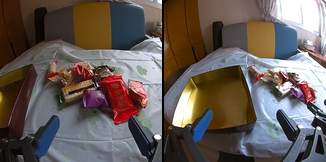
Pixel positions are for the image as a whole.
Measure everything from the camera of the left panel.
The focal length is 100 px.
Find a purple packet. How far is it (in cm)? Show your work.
Position in the image: (94, 98)
Edge pixels: (82, 98), (106, 98)
Apparent size = 106 - 82 = 24 px
True size ~ 5.2 cm
Depth = focal length * true size / apparent size = 100 * 5.2 / 24 = 21.7 cm
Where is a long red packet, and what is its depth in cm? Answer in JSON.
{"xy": [118, 99], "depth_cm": 21.6}
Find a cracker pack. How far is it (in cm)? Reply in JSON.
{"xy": [76, 91], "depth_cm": 24.9}
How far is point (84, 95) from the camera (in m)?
0.235
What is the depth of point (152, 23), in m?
0.972
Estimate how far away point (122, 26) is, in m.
0.821
